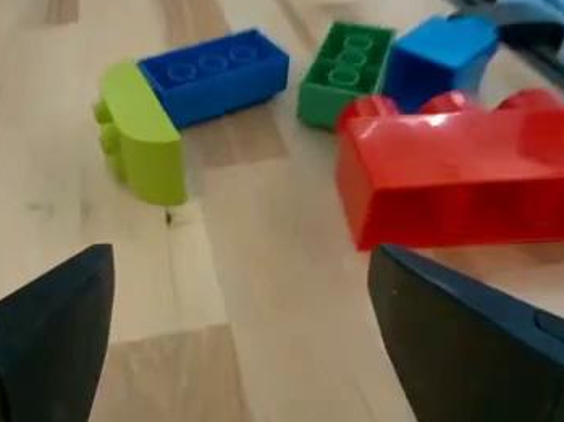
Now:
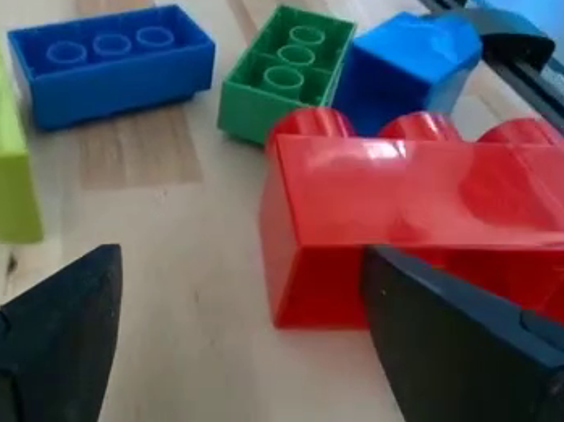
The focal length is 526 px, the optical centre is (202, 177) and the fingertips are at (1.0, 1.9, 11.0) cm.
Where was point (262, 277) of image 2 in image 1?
[343, 216]
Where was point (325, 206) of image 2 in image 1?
[388, 162]
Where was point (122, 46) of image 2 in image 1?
[220, 63]
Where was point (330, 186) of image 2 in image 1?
[390, 150]
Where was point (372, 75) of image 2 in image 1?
[410, 67]
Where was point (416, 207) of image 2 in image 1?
[452, 158]
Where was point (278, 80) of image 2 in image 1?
[340, 78]
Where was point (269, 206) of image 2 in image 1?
[344, 167]
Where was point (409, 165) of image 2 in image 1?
[445, 131]
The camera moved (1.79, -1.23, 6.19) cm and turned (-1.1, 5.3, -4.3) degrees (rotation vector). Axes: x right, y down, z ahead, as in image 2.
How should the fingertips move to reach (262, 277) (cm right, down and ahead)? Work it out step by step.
In image 1: (343, 216)
Lens distortion: small
Without the rotation = (343, 216) rotated by (1.1, -5.3, 4.3) degrees = (289, 214)
Disparity in y = 214 − 277 = -63 px
Pixels from centre = 214 − 177 = 37 px
Depth = (focal length × move down − pixels from centre × move ahead) / disparity = (526 × (-1.23) − 37 × 6.19) / (-63) = (-646.98 − 229.03) / (-63) = -876.01 / (-63) = 13.9 cm
Right of the camera = (x − centre x) × depth / focal length = (262 − 202) × 13.9 / 526 = 1.6 cm
Down from the camera = (y − centre y) × depth / focal length = (277 − 177) × 13.9 / 526 = 2.6 cm
Offset = (right, down, depth) − fingertips = (1.6, 2.6, 13.9) − (1.0, 1.9, 11.0) = (0.6, 0.7, 2.9) cm
Between the fingers? no
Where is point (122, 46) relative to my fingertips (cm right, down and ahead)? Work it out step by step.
In image 1: (220, 63)
Lens distortion: small
Without the rotation = (220, 63) rotated by (1.1, -5.3, 4.3) degrees = (180, 52)
Disparity in x = 180 − 122 = 58 px
Pixels from centre = 180 − 202 = -22 px
Depth = (focal length × move right − pixels from centre × move ahead) / disparity = (526 × 1.79 − (-22) × 6.19) / 58 = (941.54 − (-136.18)) / 58 = 1077.72 / 58 = 18.6 cm
Right of the camera = (x − centre x) × depth / focal length = (122 − 202) × 18.6 / 526 = -2.8 cm
Down from the camera = (y − centre y) × depth / focal length = (46 − 177) × 18.6 / 526 = -4.6 cm
Offset = (right, down, depth) − fingertips = (-2.8, -4.6, 18.6) − (1.0, 1.9, 11.0) = (-3.8, -6.5, 7.6) cm
Between the fingers? no
